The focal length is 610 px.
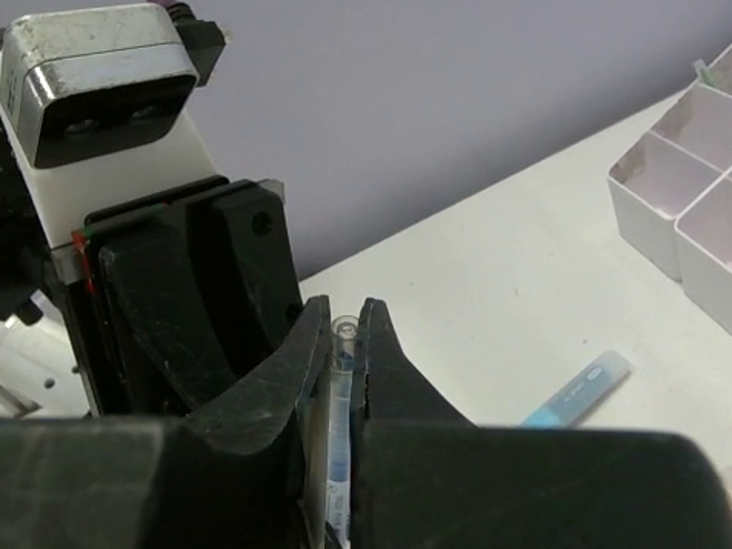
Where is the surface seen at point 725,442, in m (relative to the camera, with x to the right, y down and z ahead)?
(0.236, 0.110, 0.398)

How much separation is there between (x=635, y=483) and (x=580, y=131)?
2.595 feet

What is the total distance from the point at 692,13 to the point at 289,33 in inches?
19.37

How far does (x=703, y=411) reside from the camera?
1.370 feet

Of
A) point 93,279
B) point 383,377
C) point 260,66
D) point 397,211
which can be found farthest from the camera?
point 397,211

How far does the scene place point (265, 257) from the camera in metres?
0.195

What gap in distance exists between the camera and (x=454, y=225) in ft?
2.234

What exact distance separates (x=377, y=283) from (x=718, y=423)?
0.350 metres

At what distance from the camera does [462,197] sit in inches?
29.96

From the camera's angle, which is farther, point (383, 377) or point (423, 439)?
point (383, 377)

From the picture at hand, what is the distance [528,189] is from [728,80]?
22.8 centimetres

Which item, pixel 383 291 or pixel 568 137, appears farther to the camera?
pixel 568 137

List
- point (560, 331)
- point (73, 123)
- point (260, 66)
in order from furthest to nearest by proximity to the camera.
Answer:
point (260, 66) → point (560, 331) → point (73, 123)

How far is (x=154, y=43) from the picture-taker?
0.153 meters

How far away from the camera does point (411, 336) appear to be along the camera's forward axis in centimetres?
58.1

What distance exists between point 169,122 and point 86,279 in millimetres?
52

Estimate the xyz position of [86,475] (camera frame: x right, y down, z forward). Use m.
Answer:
(-0.015, 0.011, 0.032)

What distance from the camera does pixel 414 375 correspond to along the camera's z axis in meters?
0.096

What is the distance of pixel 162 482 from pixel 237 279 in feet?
0.525

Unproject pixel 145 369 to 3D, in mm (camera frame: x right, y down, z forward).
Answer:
(-68, 29, 187)

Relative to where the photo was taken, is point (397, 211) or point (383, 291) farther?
point (397, 211)

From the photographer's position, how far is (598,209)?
60.5 cm

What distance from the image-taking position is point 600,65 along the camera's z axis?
2.331 feet
